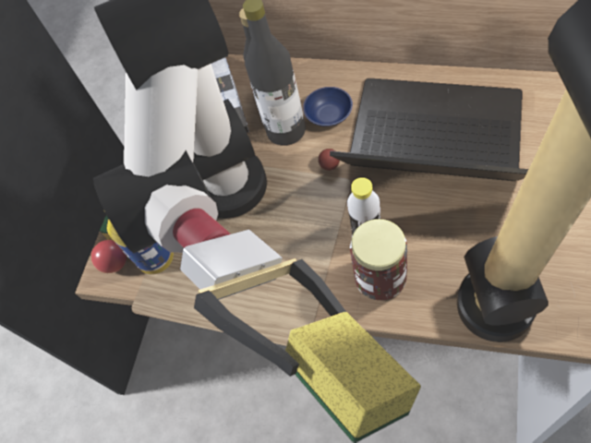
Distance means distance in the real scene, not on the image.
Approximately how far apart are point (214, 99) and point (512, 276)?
0.456 metres

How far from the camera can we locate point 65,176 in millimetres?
1471

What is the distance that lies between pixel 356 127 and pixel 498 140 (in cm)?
25.7

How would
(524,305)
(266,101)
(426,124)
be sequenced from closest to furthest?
(524,305) < (266,101) < (426,124)

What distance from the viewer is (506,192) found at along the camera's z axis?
3.370 ft

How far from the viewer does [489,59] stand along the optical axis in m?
1.290

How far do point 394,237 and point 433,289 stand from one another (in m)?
0.144

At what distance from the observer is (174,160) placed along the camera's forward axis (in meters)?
0.715

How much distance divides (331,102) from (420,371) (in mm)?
939

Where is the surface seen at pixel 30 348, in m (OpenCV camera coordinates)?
(-0.843, 0.406, 1.992)

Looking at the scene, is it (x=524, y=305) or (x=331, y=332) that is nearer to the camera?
(x=331, y=332)

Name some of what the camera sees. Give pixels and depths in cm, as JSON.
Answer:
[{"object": "jar", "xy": [379, 259], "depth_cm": 86.3}, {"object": "laptop", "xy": [438, 129], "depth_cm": 109.7}, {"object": "ball", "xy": [108, 257], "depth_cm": 102.4}, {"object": "bottle", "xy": [272, 79], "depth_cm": 99.2}]

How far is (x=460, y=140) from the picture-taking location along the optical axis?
3.536ft

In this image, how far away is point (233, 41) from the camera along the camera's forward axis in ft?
4.619

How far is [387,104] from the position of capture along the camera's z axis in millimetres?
1143

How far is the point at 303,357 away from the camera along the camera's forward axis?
55.7 centimetres

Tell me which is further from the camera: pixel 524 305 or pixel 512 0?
pixel 512 0

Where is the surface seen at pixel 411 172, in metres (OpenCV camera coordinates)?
(0.208, -0.089, 1.076)
